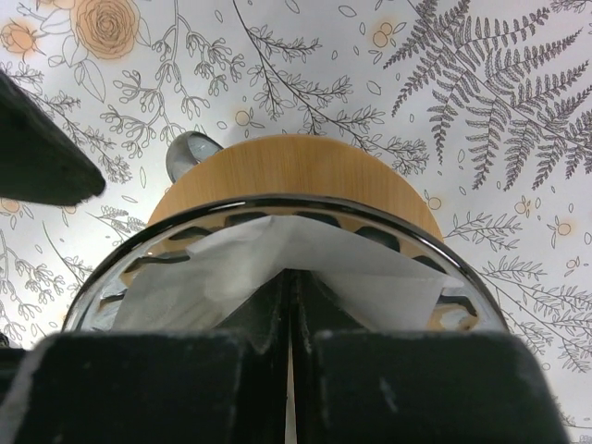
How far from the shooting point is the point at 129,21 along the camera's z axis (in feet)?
0.698

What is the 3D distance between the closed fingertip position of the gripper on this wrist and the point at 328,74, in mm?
128

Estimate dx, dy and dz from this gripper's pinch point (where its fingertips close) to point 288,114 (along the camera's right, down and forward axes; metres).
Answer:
(-0.002, -0.085, 0.075)

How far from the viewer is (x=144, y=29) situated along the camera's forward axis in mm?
213

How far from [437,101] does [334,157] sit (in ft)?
0.429

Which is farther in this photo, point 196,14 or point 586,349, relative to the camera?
point 586,349

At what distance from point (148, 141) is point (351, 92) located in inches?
5.20

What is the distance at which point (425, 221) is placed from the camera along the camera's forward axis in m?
0.125

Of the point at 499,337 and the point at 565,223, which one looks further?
the point at 565,223

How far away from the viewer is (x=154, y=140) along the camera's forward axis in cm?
23.2

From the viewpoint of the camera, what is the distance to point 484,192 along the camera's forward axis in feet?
0.763

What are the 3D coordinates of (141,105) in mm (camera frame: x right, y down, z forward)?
(-96, -74, 226)

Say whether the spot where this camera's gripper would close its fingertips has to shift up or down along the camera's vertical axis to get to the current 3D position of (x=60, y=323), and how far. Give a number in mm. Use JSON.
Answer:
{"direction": "down", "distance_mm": 59}

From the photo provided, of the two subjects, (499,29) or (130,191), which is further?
(130,191)

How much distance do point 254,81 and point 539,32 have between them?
0.546ft

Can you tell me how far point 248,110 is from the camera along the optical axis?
224 mm

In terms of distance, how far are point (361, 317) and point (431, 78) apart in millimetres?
179

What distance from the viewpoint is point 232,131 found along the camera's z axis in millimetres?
228

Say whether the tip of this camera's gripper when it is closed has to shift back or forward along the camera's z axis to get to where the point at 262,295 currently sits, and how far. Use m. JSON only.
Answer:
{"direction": "back", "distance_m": 0.056}

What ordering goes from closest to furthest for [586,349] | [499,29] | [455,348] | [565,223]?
[455,348]
[499,29]
[565,223]
[586,349]

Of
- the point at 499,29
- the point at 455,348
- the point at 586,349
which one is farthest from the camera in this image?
the point at 586,349

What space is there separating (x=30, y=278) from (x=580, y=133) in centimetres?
38.4

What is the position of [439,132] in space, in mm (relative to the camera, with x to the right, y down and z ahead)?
(90, -56, 223)

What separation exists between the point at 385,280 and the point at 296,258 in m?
0.021

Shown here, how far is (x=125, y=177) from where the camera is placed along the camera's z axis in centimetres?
24.0

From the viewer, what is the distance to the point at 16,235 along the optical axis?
0.837 feet

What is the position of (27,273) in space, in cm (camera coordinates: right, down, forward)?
(-19.6, 3.7, 26.3)
